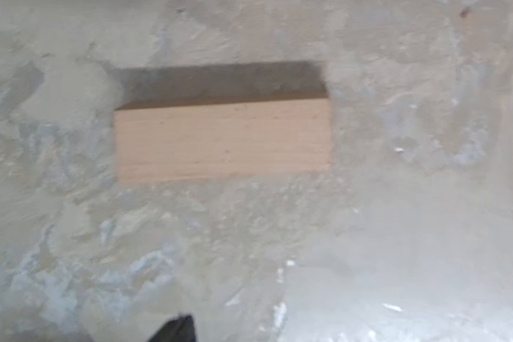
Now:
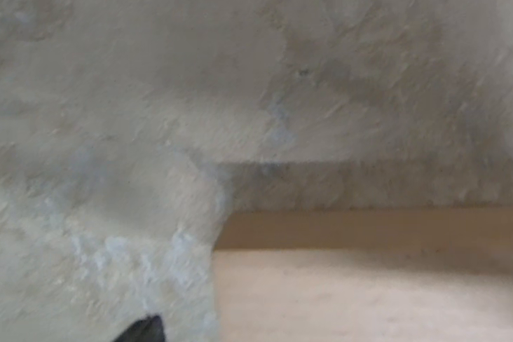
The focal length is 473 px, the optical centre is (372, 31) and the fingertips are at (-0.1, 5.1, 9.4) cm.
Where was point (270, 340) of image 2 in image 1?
[148, 171]
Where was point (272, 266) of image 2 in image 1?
[151, 119]
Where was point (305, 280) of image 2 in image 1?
[172, 127]
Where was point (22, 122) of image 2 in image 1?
out of view
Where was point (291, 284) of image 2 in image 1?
[163, 130]
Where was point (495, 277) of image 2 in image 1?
[293, 120]
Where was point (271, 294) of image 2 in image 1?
[150, 138]
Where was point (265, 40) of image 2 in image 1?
out of view
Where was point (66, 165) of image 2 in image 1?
[15, 74]
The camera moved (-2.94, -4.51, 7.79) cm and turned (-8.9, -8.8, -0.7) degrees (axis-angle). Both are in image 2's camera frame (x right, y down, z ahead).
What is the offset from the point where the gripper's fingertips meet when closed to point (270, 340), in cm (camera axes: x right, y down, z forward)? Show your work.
Match in image 1: (148, 171)
Lens distortion: small
Corrected for the turn = (148, 171) rotated by (8.9, 8.8, 0.7) degrees = (236, 86)
Disparity in y = 86 - 340 = -254 px
Pixels from centre = 86 - 31 = 55 px
Depth = (focal length * move down - pixels from centre * move ahead) / disparity = (473 * (-4.51) - 55 * 7.79) / (-254) = (-2133.23 - 428.45) / (-254) = -2561.68 / (-254) = 10.1 cm
Right of the camera ≈ -2.2 cm
Down from the camera ≈ 6.2 cm
Offset = (right, down, depth) - fingertips = (-2.2, 6.2, 10.1) - (-0.1, 5.1, 9.4) = (-2.1, 1.1, 0.7) cm
Is that point where the fingertips would close? maybe
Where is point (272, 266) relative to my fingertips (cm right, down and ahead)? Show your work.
Match in image 1: (151, 119)
Lens distortion: small
Corrected for the turn = (151, 119) rotated by (8.9, 8.8, 0.7) degrees = (236, 40)
Disparity in y = 40 - 266 = -226 px
Pixels from centre = 40 - 31 = 9 px
Depth = (focal length * move down - pixels from centre * move ahead) / disparity = (473 * (-4.51) - 9 * 7.79) / (-226) = (-2133.23 - 70.11) / (-226) = -2203.34 / (-226) = 9.7 cm
Right of the camera ≈ -2.1 cm
Down from the camera ≈ 4.5 cm
Offset = (right, down, depth) - fingertips = (-2.1, 4.5, 9.7) - (-0.1, 5.1, 9.4) = (-2.0, -0.6, 0.3) cm
Is that point where the fingertips would close? maybe
